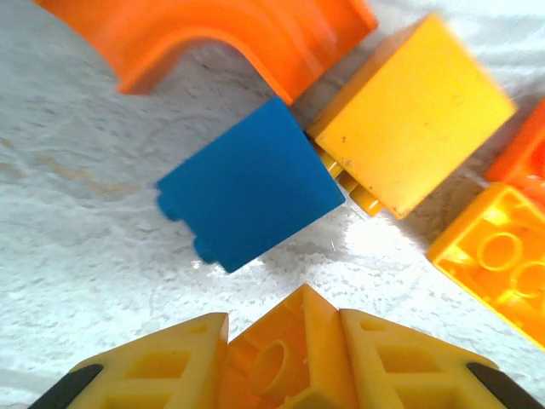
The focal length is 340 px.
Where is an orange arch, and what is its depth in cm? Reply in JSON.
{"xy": [231, 34], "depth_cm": 8.9}
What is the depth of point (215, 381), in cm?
6.9
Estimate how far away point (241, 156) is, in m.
0.082
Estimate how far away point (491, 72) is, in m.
0.107
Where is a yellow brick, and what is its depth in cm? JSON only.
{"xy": [410, 115], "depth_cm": 8.0}
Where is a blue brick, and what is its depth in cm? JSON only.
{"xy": [250, 182], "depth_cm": 8.4}
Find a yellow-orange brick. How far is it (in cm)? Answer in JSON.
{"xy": [284, 358], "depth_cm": 7.4}
